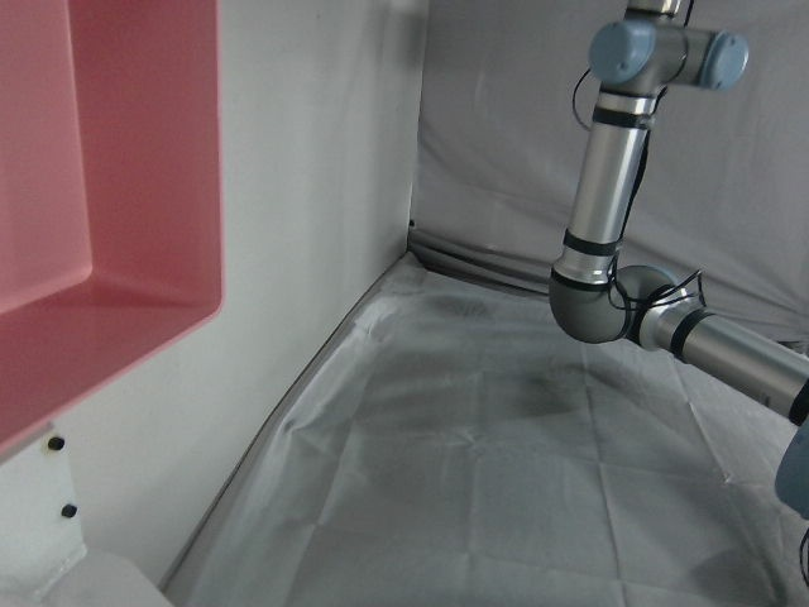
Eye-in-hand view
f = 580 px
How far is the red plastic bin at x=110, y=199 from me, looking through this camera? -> 39.9 centimetres
